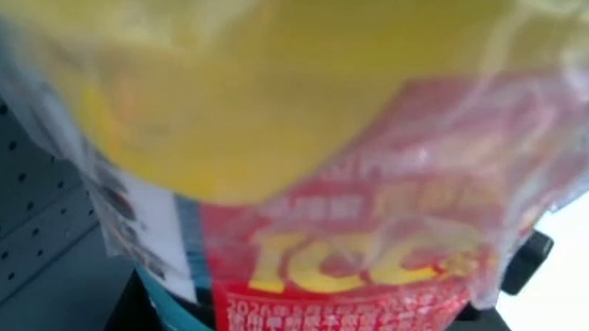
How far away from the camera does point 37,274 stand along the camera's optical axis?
33.8 centimetres

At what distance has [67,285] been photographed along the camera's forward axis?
0.35 meters

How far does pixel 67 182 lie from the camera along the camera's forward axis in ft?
1.09

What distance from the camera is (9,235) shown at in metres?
0.30

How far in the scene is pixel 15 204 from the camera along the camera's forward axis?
29.5 cm

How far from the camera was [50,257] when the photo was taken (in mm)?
346

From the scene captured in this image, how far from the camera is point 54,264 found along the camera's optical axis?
13.72 inches

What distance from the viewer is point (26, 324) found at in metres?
0.32

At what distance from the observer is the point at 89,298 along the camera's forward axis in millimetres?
350

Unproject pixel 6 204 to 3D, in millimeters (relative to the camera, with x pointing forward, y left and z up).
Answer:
(288, 183, -25)
